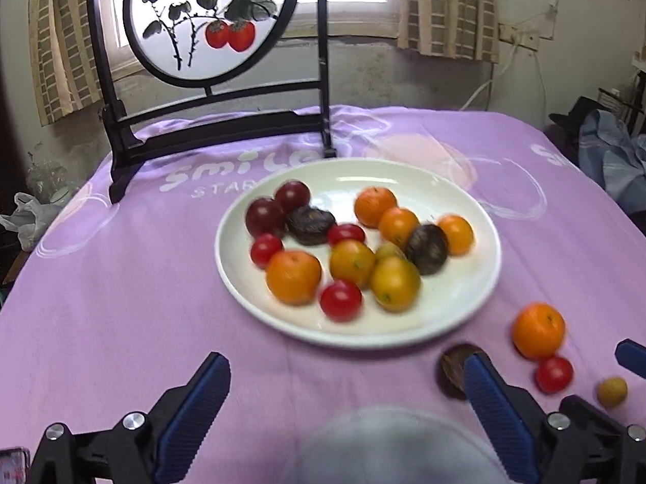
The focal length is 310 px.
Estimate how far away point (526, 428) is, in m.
0.068
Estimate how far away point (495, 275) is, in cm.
22.7
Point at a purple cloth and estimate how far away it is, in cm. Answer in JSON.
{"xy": [119, 306], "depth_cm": 24.5}
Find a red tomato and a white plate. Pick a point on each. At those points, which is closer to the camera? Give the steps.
Red tomato: pixel (340, 301), depth ~ 21.8 cm
White plate: pixel (451, 294), depth ~ 25.0 cm
Compare the depths: 21.8 < 25.0
Answer: red tomato
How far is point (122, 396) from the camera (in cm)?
18.7
